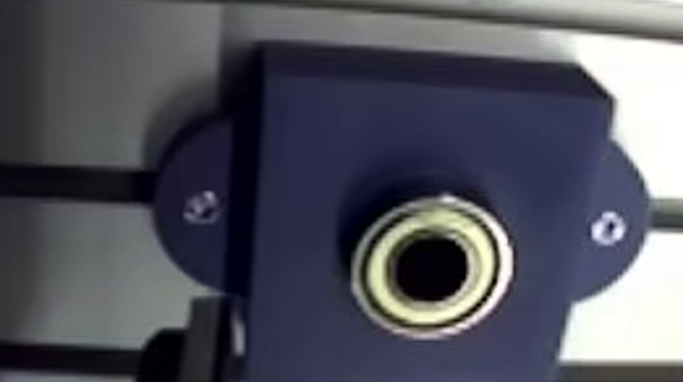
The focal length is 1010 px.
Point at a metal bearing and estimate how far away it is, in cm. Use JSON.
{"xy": [430, 268], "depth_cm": 21.3}
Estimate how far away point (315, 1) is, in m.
0.221
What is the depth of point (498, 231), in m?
0.208
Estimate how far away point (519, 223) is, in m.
0.215
